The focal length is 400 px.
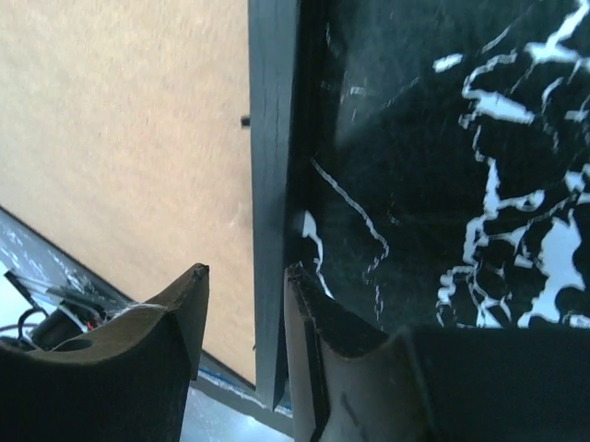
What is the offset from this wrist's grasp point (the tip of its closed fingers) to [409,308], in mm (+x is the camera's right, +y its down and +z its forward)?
(64, 15, 11)

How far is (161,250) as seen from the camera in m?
0.227

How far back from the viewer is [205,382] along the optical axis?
393 mm

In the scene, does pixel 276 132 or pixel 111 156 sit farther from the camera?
pixel 111 156

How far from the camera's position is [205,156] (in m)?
0.155

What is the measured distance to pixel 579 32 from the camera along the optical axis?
0.083 meters

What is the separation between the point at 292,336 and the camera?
0.110m

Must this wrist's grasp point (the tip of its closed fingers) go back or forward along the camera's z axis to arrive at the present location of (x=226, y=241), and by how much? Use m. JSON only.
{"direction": "forward", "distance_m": 0.038}

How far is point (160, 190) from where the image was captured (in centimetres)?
18.7

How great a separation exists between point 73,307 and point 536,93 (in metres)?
0.578

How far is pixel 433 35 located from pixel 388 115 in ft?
0.078

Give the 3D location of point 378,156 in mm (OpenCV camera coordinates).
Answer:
(25, -20, 125)

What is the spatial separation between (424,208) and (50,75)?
0.175 m

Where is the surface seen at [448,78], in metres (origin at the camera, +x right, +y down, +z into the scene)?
(0.037, -0.035, 0.100)

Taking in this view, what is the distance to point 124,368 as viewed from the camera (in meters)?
0.059

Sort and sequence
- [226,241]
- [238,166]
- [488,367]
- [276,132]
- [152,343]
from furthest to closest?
[226,241] > [238,166] > [276,132] > [152,343] > [488,367]

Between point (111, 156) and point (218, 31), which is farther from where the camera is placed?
point (111, 156)

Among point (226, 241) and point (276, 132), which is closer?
point (276, 132)

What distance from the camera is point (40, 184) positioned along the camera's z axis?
0.913ft

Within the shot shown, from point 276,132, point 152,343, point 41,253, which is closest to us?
point 152,343

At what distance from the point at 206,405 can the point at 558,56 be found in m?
0.475

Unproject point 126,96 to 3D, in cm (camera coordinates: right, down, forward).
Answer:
(-6.8, -5.0, 15.6)

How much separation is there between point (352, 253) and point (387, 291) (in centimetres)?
2.1

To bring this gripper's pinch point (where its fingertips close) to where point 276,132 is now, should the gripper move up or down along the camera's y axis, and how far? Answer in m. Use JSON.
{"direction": "up", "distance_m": 0.047}

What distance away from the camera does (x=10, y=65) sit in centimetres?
19.3

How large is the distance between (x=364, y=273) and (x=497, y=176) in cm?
6.7

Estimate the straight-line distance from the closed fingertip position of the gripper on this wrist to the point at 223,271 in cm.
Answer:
6.0
